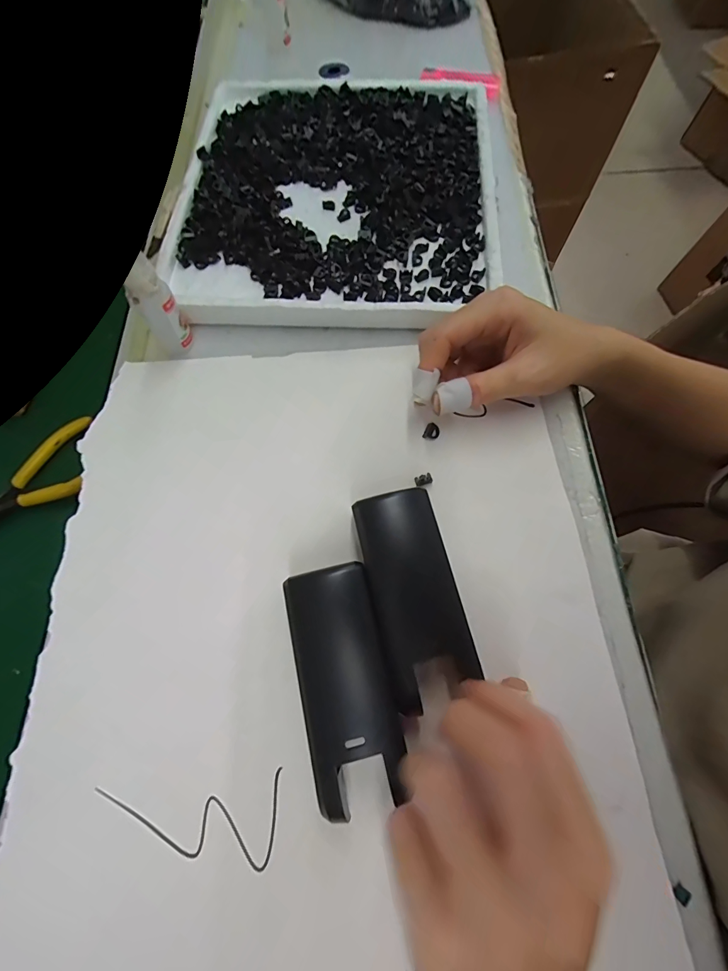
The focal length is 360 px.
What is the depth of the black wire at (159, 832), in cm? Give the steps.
Edge pixels: (94, 792), (282, 771)
Physical size ≈ 8.9 cm
Size in the image = √((282 - 94)² + (792 - 771)²) = 189 px
Depth = focal length · physical size / size in the image = 360 · 8.9 / 189 = 17.0 cm
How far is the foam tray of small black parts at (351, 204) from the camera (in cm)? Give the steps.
Edge pixels: (160, 245), (498, 245)
Physical size ≈ 27.7 cm
Size in the image = 498 - 160 = 338 px
Depth = focal length · physical size / size in the image = 360 · 27.7 / 338 = 29.5 cm
